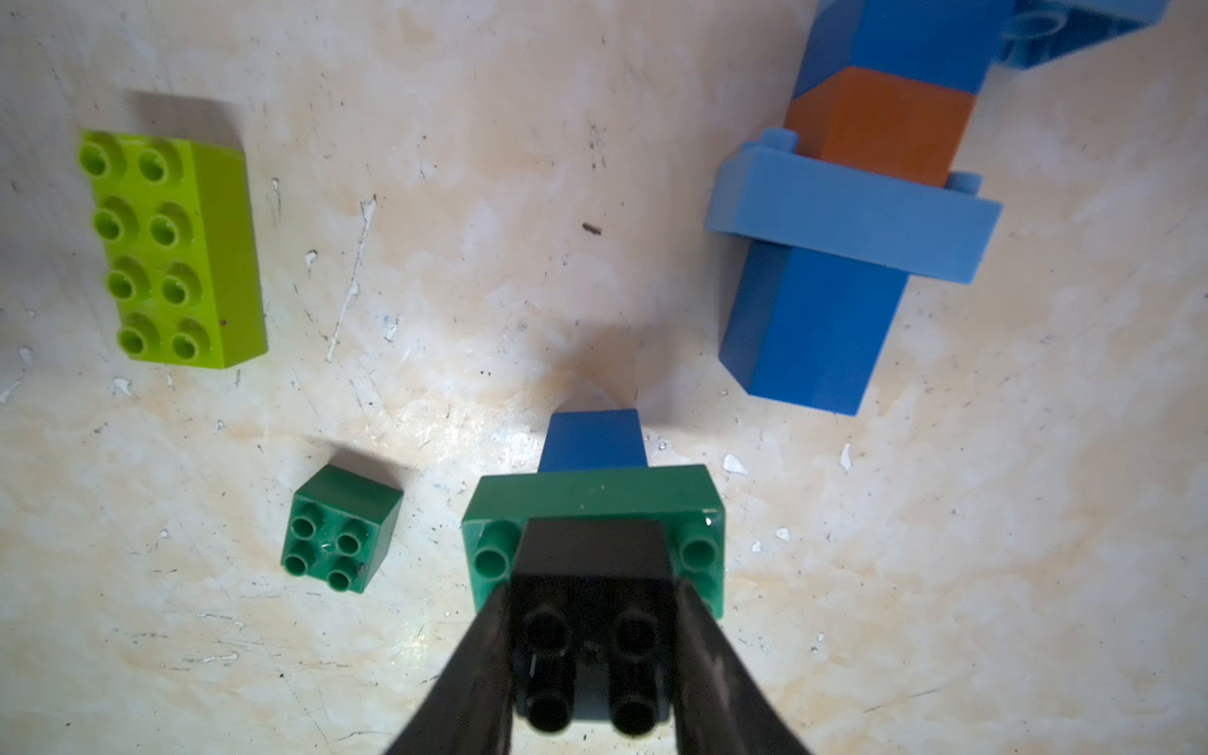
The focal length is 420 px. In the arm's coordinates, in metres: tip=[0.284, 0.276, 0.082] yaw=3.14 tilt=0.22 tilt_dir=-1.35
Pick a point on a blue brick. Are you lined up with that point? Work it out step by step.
Blue brick: pixel (594, 440)
Where the gripper would land: (592, 604)
Offset right in the picture ≈ -0.002 m
Offset up in the picture ≈ 0.016 m
Picture right, in the arm's axes = (cos(yaw), sin(yaw)) = (cos(3.14), sin(3.14)) = (-1.000, 0.002)
Picture up, in the arm's axes = (-sin(yaw), cos(yaw)) = (-0.002, -1.000)
Move = offset right × picture right + offset up × picture up = -0.002 × (-1.000, 0.002) + 0.016 × (-0.002, -1.000) = (0.002, -0.016) m
Goal = tip + move = (0.284, 0.276) + (0.002, -0.016) = (0.286, 0.260) m
Distance to move = √(0.002² + (-0.016)²) = 0.016 m
Lined up (within 0.02 m)? 0.016 < 0.02, so yes
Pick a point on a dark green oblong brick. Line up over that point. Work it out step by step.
Dark green oblong brick: pixel (592, 500)
Where the gripper would land: (592, 604)
Offset right in the picture ≈ 0.000 m
Offset up in the picture ≈ 0.017 m
Picture right, in the arm's axes = (cos(yaw), sin(yaw)) = (cos(3.14), sin(3.14)) = (-1.000, 0.002)
Picture up, in the arm's axes = (-sin(yaw), cos(yaw)) = (-0.002, -1.000)
Move = offset right × picture right + offset up × picture up = 0.000 × (-1.000, 0.002) + 0.017 × (-0.002, -1.000) = (0.000, -0.017) m
Goal = tip + move = (0.284, 0.276) + (0.000, -0.017) = (0.284, 0.259) m
Distance to move = √(0.000² + (-0.017)²) = 0.017 m
Lined up before moving (within 0.02 m)? 0.017 < 0.02, so yes
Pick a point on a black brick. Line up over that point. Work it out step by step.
Black brick: pixel (592, 555)
Where the gripper would land: (592, 604)
Offset right in the picture ≈ 0.001 m
Offset up in the picture ≈ 0.017 m
Picture right, in the arm's axes = (cos(yaw), sin(yaw)) = (cos(3.14), sin(3.14)) = (-1.000, 0.002)
Picture up, in the arm's axes = (-sin(yaw), cos(yaw)) = (-0.002, -1.000)
Move = offset right × picture right + offset up × picture up = 0.001 × (-1.000, 0.002) + 0.017 × (-0.002, -1.000) = (-0.001, -0.017) m
Goal = tip + move = (0.284, 0.276) + (-0.001, -0.017) = (0.283, 0.259) m
Distance to move = √((-0.001)² + (-0.017)²) = 0.017 m
Lined up before moving (within 0.02 m)? 0.017 < 0.02, so yes
